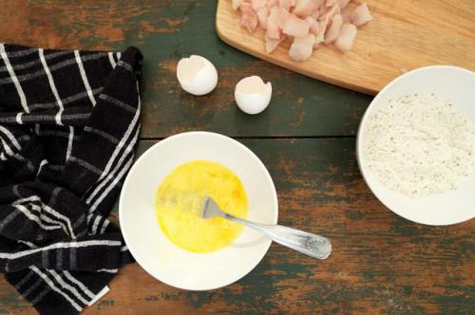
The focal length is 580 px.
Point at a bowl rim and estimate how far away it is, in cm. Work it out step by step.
Pixel: (207, 135)
Edges: (135, 161), (270, 243)
Size in pixels = √((270 − 135)² + (243 − 161)²) = 158 px
Real size ≈ 16.7 cm
Distance from the camera = focal length × real size / size in pixels = 580 × 16.7 / 158 = 61.3 cm
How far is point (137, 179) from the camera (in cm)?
63.0
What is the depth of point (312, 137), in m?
0.680
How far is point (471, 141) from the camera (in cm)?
65.1
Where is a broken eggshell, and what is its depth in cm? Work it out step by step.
Pixel: (197, 75)
Edges: (179, 62), (214, 88)
Size in pixels = √((214 − 179)² + (88 − 62)²) = 44 px
Real size ≈ 4.9 cm
Distance from the camera = focal length × real size / size in pixels = 580 × 4.9 / 44 = 64.6 cm
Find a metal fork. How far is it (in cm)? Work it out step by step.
Pixel: (275, 232)
Edges: (202, 206), (331, 251)
Size in pixels = √((331 − 202)² + (251 − 206)²) = 137 px
Real size ≈ 13.8 cm
Distance from the camera = focal length × real size / size in pixels = 580 × 13.8 / 137 = 58.4 cm
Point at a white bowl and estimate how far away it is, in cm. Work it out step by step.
Pixel: (153, 234)
Edges: (178, 286), (214, 134)
Size in pixels = √((214 − 178)² + (286 − 134)²) = 156 px
Real size ≈ 17.2 cm
Distance from the camera = focal length × real size / size in pixels = 580 × 17.2 / 156 = 63.9 cm
